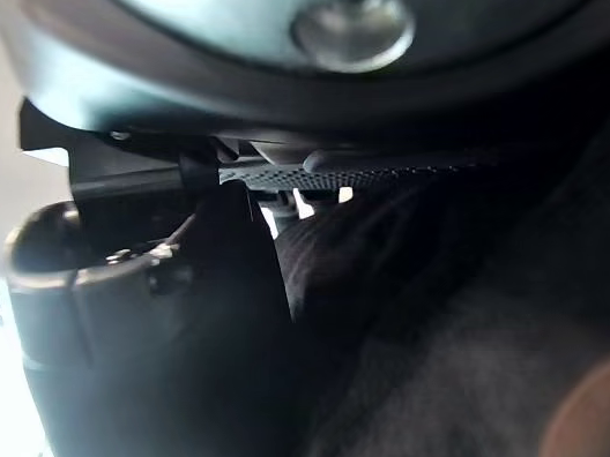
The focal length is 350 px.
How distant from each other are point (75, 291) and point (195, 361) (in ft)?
0.06

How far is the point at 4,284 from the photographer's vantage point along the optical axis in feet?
0.14

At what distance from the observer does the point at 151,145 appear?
6.6 cm

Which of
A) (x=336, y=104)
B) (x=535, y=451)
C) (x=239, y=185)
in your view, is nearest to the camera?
(x=535, y=451)

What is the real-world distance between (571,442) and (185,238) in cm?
5.4

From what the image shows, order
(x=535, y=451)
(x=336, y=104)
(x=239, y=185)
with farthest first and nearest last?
(x=239, y=185), (x=336, y=104), (x=535, y=451)

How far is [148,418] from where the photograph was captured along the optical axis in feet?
0.15

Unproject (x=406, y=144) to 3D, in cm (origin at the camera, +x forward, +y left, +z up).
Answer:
(6.2, -1.8, 1.5)

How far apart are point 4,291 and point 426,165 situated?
0.07 meters

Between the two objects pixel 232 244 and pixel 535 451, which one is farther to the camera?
pixel 232 244

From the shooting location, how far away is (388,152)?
0.215ft

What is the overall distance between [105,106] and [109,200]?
1.8cm

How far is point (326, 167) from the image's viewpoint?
74 mm

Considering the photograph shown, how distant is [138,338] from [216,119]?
34 mm

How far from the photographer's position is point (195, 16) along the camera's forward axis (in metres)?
0.04

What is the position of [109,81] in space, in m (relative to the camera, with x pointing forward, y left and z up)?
(0.049, 0.027, 0.020)

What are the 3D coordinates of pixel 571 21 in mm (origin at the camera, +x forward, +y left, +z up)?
(39, -31, 24)

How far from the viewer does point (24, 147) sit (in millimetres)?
71

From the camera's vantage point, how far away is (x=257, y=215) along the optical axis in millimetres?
78

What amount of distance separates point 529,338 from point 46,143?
85mm

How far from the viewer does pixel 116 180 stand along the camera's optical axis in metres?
0.07

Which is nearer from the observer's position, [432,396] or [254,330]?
[432,396]
